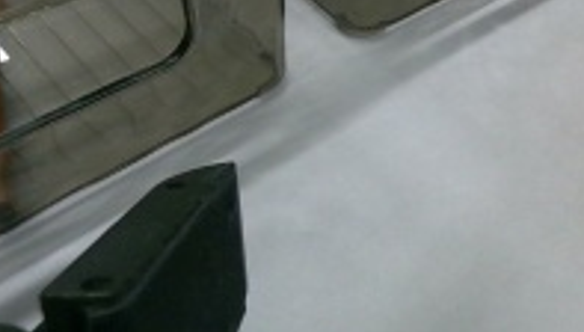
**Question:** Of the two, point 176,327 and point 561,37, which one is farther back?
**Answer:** Of the two, point 176,327 and point 561,37, the farther is point 561,37.

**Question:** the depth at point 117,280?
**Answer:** Looking through the camera, point 117,280 is about 0.070 metres away.

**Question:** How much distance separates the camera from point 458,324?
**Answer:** Point 458,324 sits 0.160 metres from the camera.

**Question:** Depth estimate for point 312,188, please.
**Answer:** The image puts point 312,188 at a depth of 0.187 metres.

